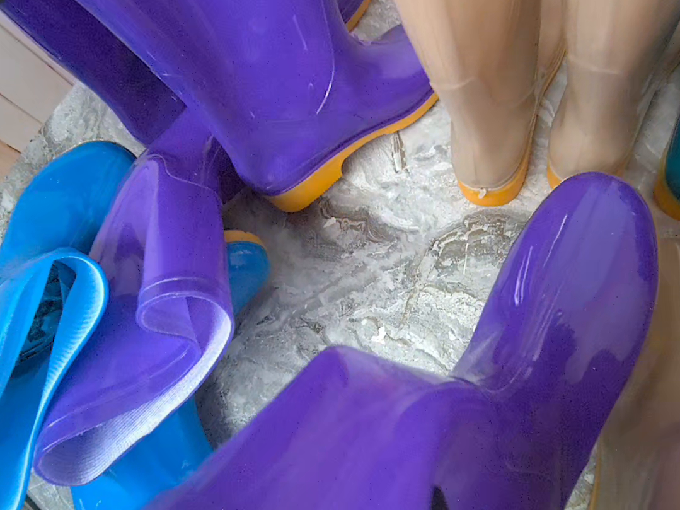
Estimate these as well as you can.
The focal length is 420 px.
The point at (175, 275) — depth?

About 26.8 cm

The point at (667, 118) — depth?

About 31.8 cm

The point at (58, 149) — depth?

About 64.1 cm

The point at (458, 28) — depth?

About 20.1 cm

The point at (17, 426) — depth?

About 26.5 cm

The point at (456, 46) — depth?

About 21.1 cm

